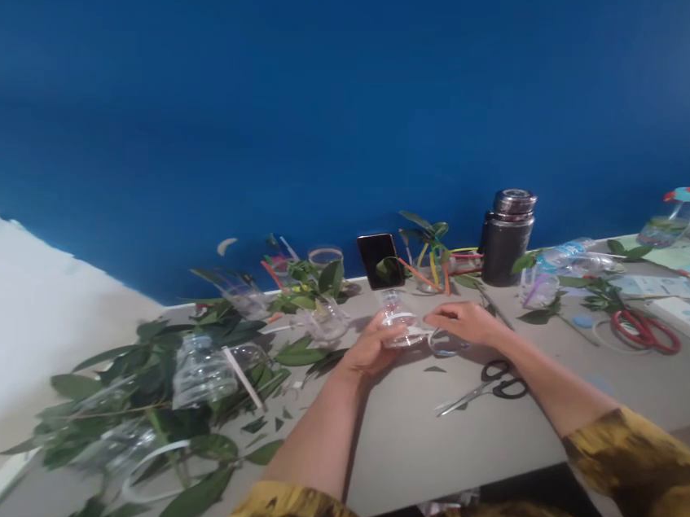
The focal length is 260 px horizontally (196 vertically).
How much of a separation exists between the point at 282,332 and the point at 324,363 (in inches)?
5.46

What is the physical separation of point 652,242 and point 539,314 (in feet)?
1.592

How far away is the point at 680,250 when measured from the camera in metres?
0.441

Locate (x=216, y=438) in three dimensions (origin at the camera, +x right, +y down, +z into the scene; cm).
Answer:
(-16.3, 32.1, 39.1)

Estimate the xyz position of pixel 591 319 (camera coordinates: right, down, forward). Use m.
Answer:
(0.445, 0.149, 0.359)

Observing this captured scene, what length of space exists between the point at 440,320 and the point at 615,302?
0.379 metres

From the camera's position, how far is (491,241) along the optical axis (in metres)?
0.458

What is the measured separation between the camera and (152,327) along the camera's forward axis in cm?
62.7

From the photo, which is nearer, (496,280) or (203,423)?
(203,423)

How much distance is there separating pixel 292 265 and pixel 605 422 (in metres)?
0.509

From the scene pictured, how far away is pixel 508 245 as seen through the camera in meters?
0.428

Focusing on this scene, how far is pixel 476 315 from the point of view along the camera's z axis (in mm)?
332

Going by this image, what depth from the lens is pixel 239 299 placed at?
0.642 metres

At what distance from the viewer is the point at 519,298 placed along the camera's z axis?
1.444 ft

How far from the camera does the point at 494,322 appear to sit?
320 millimetres

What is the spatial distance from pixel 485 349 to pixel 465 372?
0.060 meters

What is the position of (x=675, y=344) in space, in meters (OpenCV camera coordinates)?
(0.533, 0.189, 0.277)

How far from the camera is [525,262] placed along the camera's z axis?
39.3cm

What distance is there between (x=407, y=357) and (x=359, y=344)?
10.4 centimetres
